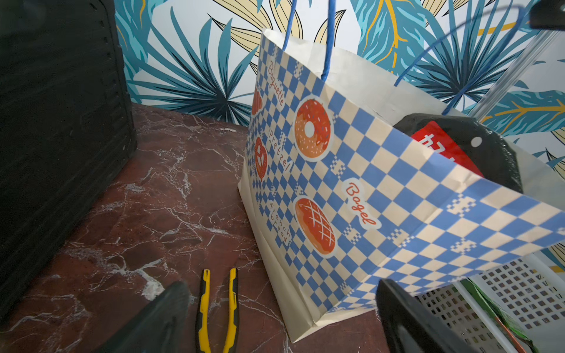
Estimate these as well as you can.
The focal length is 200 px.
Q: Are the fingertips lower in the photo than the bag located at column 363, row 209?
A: Yes
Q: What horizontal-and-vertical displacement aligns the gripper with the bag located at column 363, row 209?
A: Right by 2.2 in, up by 0.3 in
